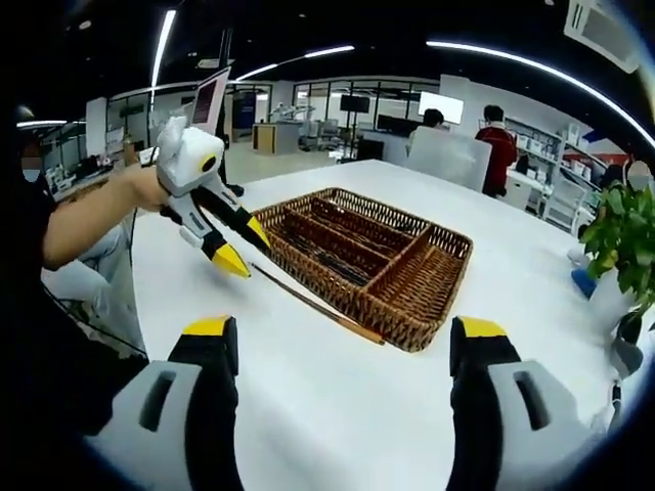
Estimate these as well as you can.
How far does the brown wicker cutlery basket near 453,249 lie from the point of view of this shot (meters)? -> Roughly 0.391 m.
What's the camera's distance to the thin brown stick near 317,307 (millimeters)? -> Around 266 mm.
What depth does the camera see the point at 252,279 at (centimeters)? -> Looks like 29.5 cm.
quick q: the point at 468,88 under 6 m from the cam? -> yes
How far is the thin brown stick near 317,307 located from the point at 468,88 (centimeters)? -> Straight line: 564.5 cm.
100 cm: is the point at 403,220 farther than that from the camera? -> no
